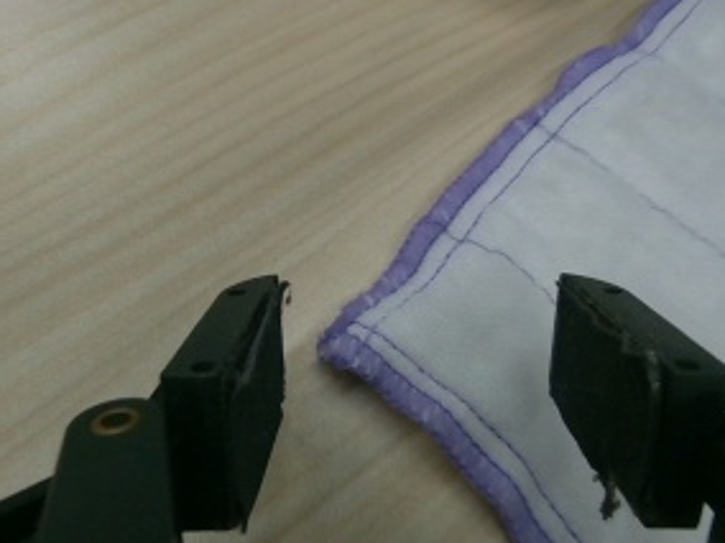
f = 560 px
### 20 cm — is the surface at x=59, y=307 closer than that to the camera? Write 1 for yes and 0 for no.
1

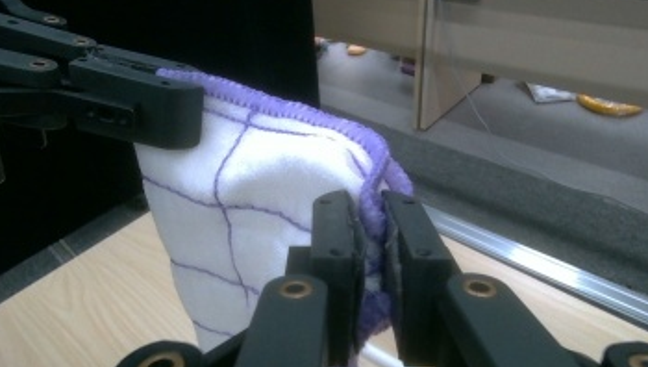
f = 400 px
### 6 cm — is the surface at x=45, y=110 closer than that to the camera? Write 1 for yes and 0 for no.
0

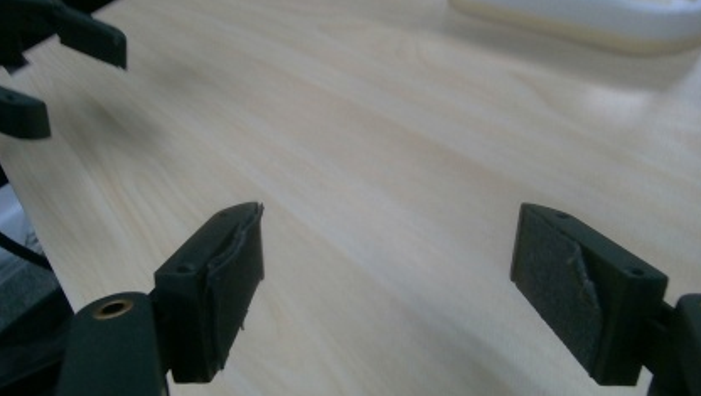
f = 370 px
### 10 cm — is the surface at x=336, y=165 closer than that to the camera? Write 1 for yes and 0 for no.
0

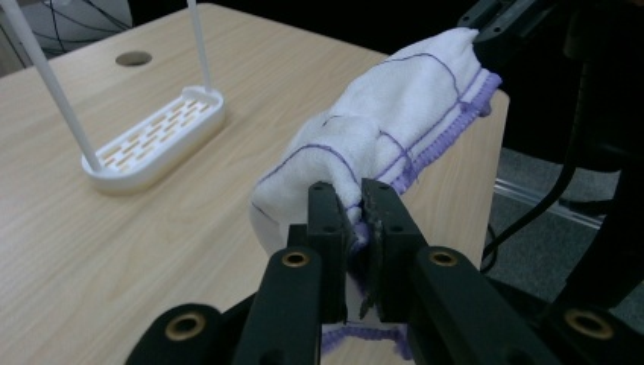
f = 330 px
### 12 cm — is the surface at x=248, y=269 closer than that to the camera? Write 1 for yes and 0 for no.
0

